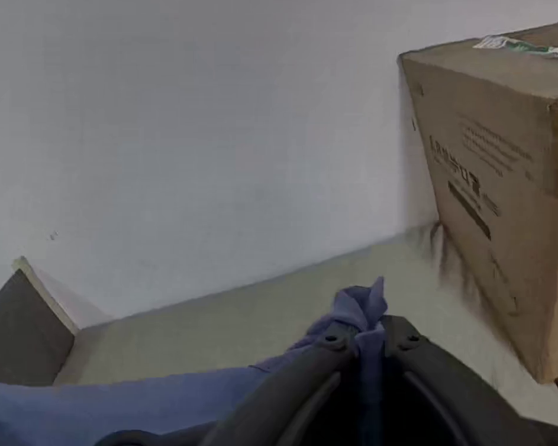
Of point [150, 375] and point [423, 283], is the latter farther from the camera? no
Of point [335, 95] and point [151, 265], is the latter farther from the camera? yes
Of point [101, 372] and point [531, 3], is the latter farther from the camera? no
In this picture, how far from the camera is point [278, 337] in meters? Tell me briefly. 0.822 m or so.
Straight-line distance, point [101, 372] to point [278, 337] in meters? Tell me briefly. About 0.661 m apart.
